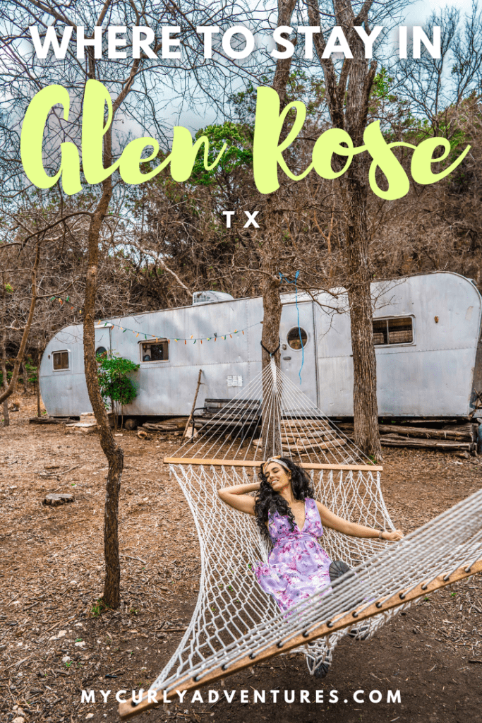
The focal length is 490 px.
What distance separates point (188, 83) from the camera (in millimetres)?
2896

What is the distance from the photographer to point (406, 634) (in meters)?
2.41

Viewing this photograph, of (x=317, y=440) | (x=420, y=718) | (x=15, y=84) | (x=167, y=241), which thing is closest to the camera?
(x=420, y=718)

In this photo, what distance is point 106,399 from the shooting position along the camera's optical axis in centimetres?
834

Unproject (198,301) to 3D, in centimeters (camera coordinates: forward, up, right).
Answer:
(781, 94, -67)

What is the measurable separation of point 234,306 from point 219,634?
5.09 metres

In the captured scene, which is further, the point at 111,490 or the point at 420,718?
the point at 111,490

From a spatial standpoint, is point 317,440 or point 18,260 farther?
point 317,440

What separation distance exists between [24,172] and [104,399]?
560 cm

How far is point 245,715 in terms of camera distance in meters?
1.84

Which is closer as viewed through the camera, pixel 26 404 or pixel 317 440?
pixel 317 440

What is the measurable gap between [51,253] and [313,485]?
7.85 metres

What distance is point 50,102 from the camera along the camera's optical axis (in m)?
2.76

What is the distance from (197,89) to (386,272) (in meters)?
7.61

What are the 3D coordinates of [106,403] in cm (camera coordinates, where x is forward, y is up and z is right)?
(841, -71, -228)

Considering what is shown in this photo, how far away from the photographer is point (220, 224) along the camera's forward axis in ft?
40.6

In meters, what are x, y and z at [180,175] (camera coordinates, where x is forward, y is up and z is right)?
(3.32, 1.25, -0.41)

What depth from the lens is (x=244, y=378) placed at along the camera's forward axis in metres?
6.98

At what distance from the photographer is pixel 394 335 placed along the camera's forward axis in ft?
20.5

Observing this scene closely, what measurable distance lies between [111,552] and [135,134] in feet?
7.88

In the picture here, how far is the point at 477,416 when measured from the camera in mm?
6191

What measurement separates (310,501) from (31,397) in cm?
1307

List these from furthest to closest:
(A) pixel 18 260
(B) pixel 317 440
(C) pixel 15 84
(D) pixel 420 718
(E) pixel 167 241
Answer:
(E) pixel 167 241
(B) pixel 317 440
(A) pixel 18 260
(C) pixel 15 84
(D) pixel 420 718
